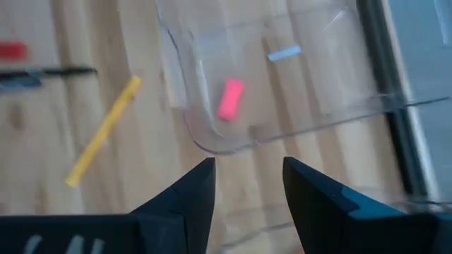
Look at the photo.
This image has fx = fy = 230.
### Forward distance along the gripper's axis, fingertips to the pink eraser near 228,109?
18.9 cm

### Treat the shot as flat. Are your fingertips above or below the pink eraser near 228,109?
below

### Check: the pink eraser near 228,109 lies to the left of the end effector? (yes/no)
yes

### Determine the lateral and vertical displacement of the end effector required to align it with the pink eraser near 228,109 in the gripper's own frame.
left 1.3 cm / down 2.6 cm

